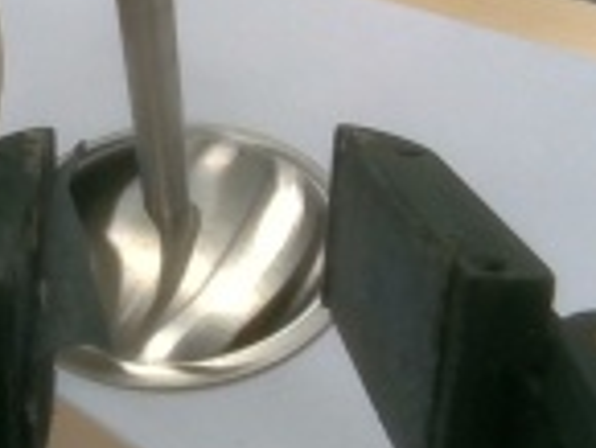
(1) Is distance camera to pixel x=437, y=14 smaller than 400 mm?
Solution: No.
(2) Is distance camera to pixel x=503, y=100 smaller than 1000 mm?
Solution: Yes.
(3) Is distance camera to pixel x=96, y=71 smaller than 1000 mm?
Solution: Yes.
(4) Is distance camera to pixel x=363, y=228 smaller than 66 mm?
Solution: No.
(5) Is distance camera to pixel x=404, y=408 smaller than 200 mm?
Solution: Yes.
